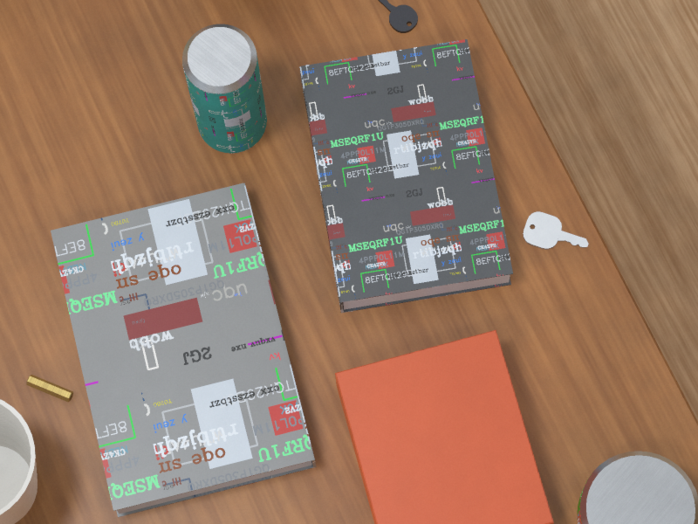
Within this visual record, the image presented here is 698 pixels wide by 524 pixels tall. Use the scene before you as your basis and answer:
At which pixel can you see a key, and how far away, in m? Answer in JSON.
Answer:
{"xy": [400, 17], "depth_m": 1.715}

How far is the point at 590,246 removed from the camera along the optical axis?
1663 millimetres

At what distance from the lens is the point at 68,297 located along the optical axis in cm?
163.2

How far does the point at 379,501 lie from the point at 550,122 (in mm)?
873

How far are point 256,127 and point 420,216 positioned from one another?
0.460 feet

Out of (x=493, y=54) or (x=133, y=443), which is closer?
(x=133, y=443)

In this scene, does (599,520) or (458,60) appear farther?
(458,60)

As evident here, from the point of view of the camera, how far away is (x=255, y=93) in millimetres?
1602

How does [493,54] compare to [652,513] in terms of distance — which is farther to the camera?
[493,54]

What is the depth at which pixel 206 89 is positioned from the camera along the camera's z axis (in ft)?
5.13

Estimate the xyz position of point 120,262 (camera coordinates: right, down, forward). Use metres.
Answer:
(-0.168, 0.000, 1.639)

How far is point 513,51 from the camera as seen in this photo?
93.85 inches

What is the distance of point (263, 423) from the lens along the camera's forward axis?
1.60 meters

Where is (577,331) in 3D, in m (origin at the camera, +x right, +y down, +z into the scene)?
(0.169, 0.051, 1.644)

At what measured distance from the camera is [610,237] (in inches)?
91.40

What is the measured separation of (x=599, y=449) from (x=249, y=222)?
307mm

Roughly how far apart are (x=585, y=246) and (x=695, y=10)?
80.2 centimetres

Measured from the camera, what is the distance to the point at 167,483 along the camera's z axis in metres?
1.59
